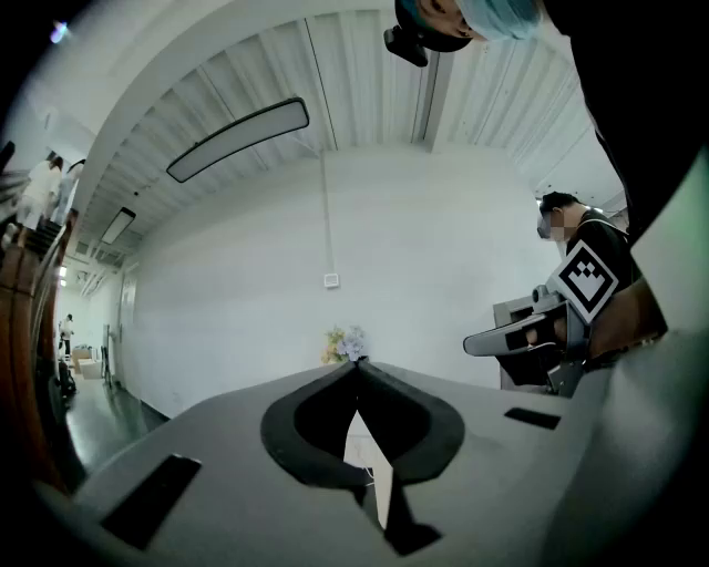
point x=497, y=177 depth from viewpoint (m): 1.17
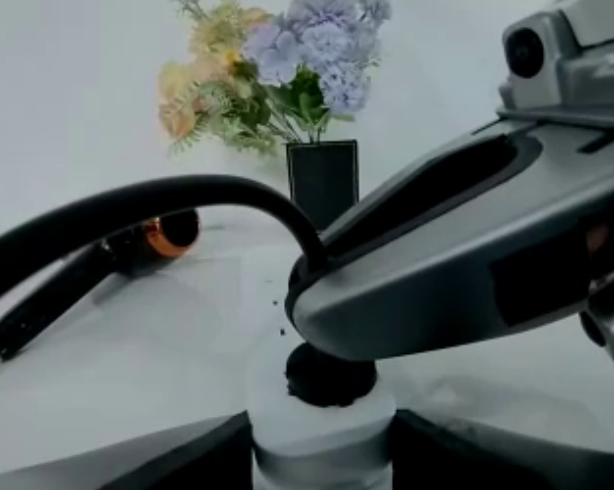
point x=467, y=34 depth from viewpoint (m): 0.44
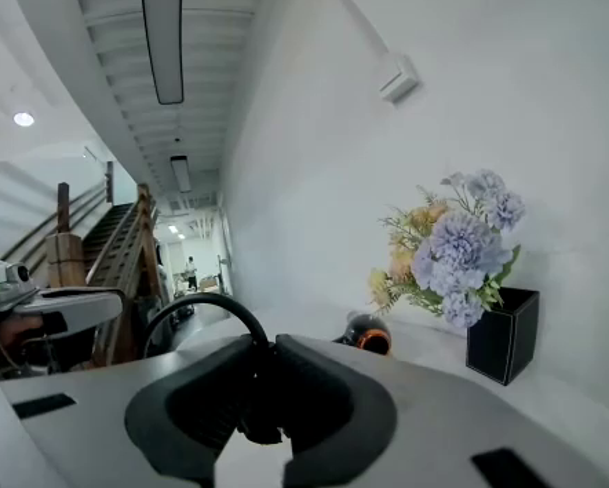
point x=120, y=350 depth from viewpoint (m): 1.39
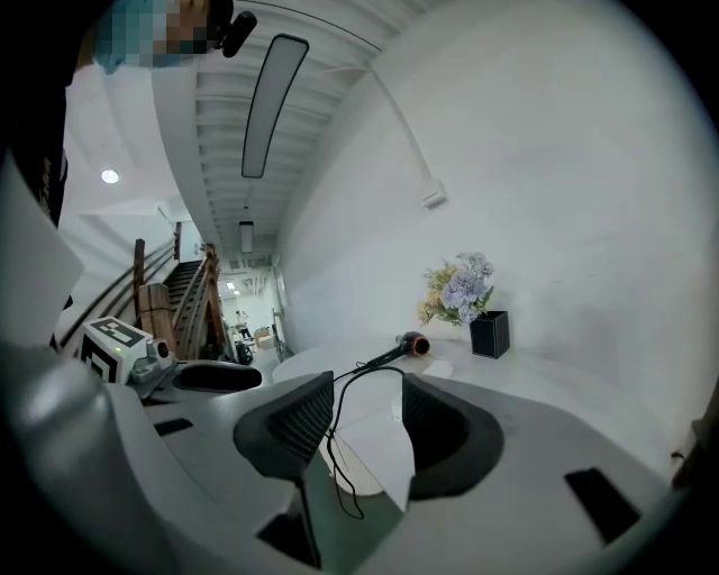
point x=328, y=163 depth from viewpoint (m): 1.27
